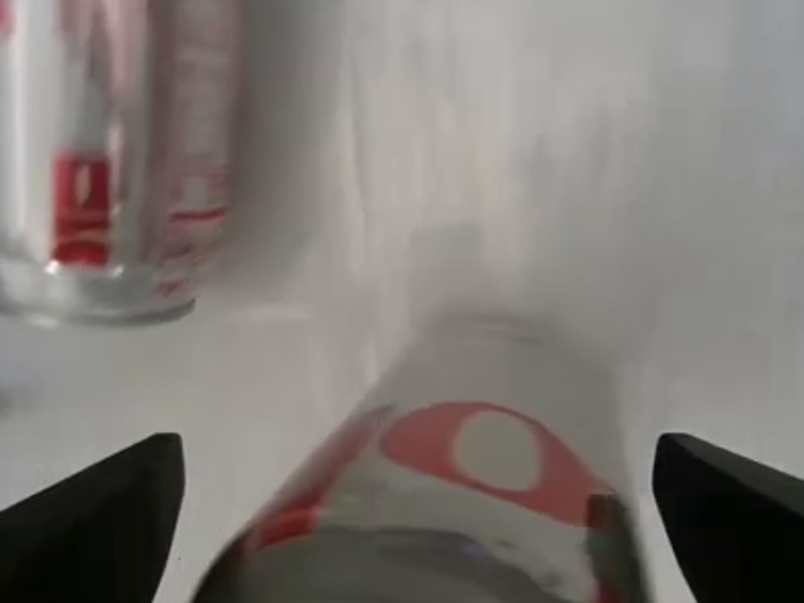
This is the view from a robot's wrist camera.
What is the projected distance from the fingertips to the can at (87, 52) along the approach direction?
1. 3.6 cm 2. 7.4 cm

1.

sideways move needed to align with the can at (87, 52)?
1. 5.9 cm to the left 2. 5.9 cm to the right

1.

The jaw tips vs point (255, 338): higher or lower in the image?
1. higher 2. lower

2.

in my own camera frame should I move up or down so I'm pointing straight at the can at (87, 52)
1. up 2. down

1.

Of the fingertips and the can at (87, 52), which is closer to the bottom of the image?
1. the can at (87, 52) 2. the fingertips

2.

